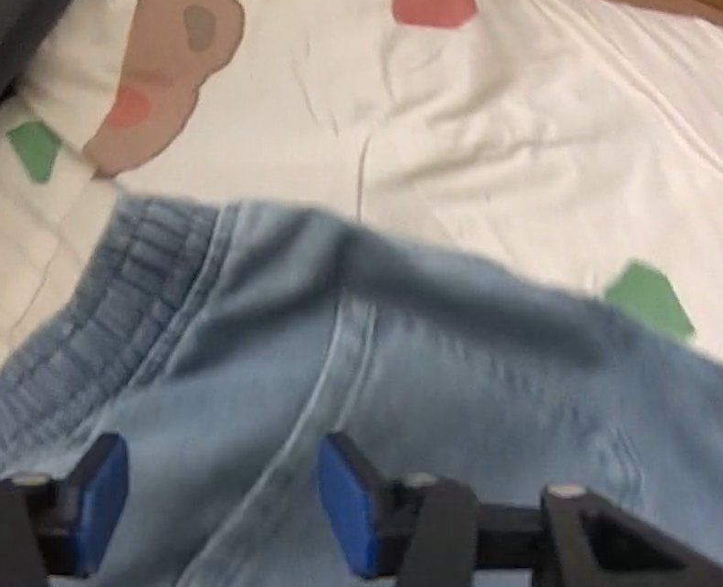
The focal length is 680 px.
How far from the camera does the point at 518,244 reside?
0.353 m

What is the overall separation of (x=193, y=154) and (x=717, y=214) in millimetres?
322

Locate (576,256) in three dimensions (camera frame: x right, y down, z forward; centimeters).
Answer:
(11.7, -1.9, 35.0)

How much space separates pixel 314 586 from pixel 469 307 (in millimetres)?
125

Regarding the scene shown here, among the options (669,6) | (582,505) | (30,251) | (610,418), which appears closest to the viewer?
(582,505)

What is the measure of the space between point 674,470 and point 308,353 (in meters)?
0.179

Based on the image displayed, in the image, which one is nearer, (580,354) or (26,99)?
(580,354)

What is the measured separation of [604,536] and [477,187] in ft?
0.968

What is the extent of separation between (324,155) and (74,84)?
180 millimetres

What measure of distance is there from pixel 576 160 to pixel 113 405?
29.7 cm

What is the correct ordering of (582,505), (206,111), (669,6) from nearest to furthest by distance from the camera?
(582,505) → (206,111) → (669,6)

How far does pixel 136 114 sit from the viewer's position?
391 millimetres

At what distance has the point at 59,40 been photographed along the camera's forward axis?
39.1 centimetres

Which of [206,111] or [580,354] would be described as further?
[206,111]

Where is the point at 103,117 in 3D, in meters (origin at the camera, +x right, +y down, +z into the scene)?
(-0.160, -0.112, 0.390)

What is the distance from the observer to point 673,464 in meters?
0.280

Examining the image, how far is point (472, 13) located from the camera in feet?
1.379

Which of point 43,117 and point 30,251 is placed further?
point 43,117

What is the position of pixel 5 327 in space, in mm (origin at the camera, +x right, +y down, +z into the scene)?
(-181, 19, 309)

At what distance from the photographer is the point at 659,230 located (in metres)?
0.361

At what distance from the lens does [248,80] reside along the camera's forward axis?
15.38 inches

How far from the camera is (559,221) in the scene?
36.3cm

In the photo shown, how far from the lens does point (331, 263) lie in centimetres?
25.4
